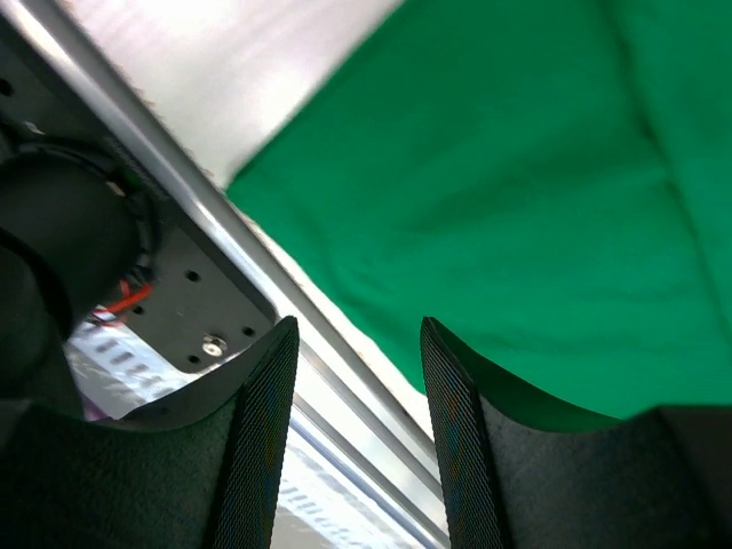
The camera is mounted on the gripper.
Operator: So how far away from us is the spot at pixel (357, 366) in this picture? No need to be exact. Tell me briefly.
Robot: The camera is 0.26 m from the spot at pixel (357, 366).
Operator: Does the camera see the spot at pixel (50, 384) at a greater distance than the spot at pixel (243, 137)? Yes or no?
Robot: no
Operator: I'm trying to figure out if the spot at pixel (438, 516) or the spot at pixel (452, 263) is closer to the camera. Which? Tell me briefly.
Robot: The spot at pixel (452, 263) is nearer the lens.
Operator: How far is the spot at pixel (502, 286) from me, looking through this camera? No need to be exact. Tell me briefly.
Robot: 0.22 m.
Operator: Please compute the straight-line distance between the spot at pixel (50, 384) and the spot at pixel (438, 516). No need to be exact. Tell me briefly.
Robot: approx 0.30 m
Operator: Depth estimate for the spot at pixel (434, 255), please. No need to be exact. Tell me briefly.
Robot: Somewhere near 0.21 m.
